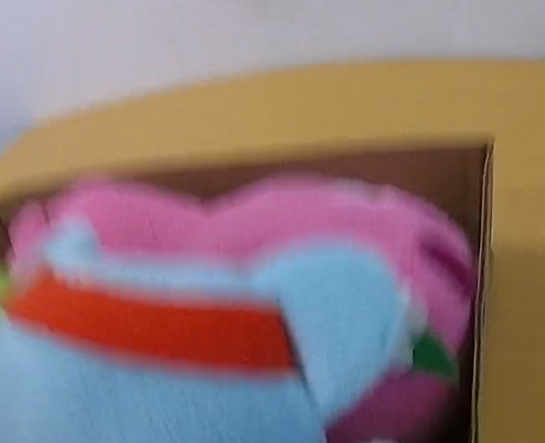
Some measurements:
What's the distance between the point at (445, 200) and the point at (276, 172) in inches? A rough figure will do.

4 in

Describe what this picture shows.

A blurry close-up shows a soft pink and light blue item with a red band in a yellowish-tan frame or box with a dark brown interior, against a pale background.

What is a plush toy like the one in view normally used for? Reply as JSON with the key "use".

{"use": "playing with or cuddling"}

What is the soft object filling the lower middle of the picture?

a plush toy

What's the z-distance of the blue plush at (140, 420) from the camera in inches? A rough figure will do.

4 in

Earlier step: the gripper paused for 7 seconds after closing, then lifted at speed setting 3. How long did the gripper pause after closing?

The gripper paused for 7 seconds.

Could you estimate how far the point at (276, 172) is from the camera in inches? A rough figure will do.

13 in

